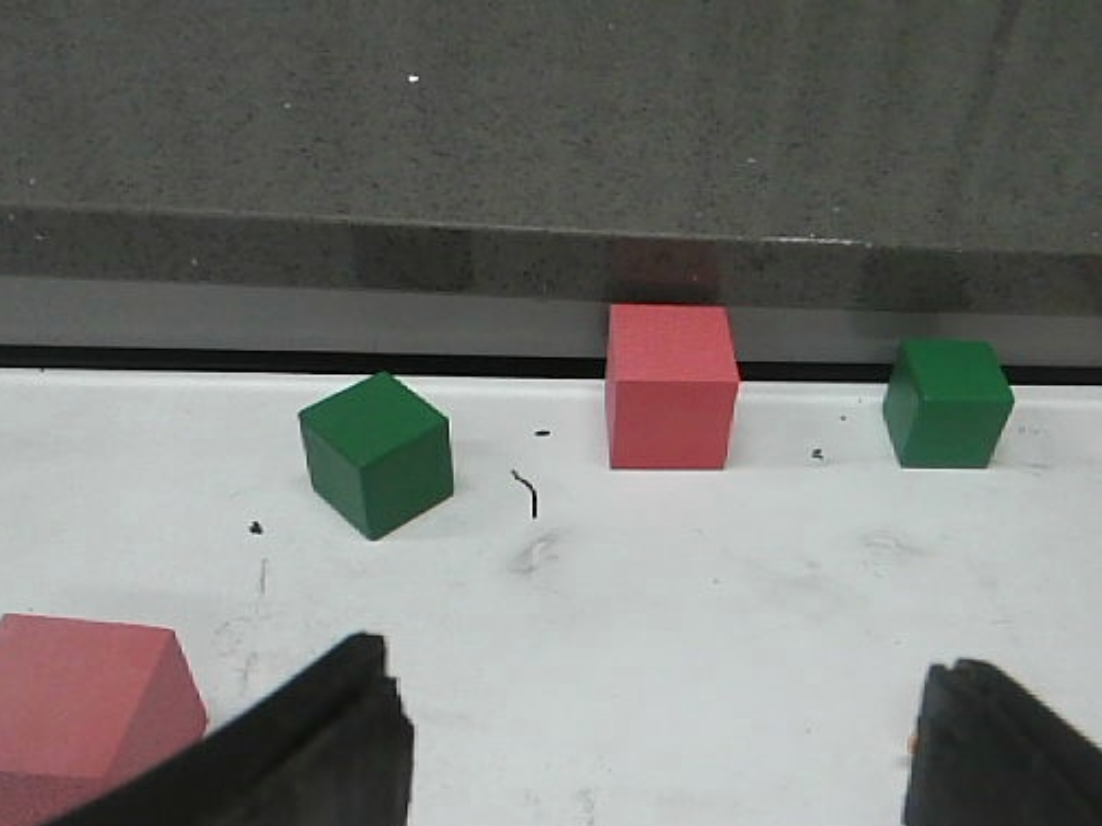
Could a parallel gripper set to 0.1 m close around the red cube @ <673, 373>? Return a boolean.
true
